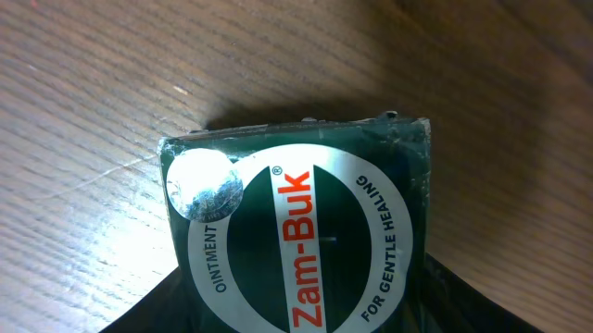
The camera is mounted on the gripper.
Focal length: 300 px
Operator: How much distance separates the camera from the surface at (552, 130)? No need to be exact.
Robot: Approximately 0.10 meters.
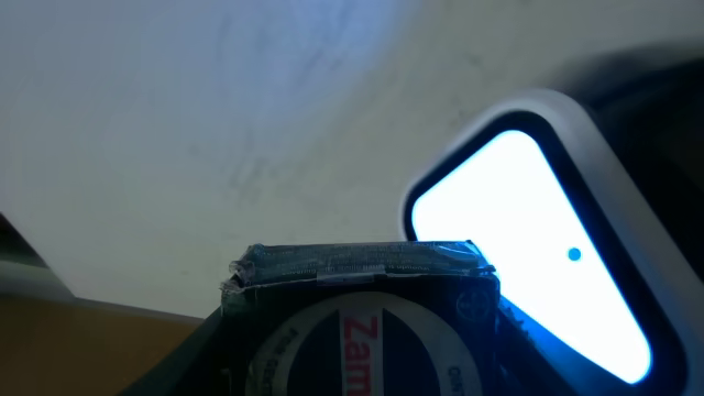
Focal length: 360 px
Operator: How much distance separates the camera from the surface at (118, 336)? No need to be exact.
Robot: Approximately 0.68 meters.
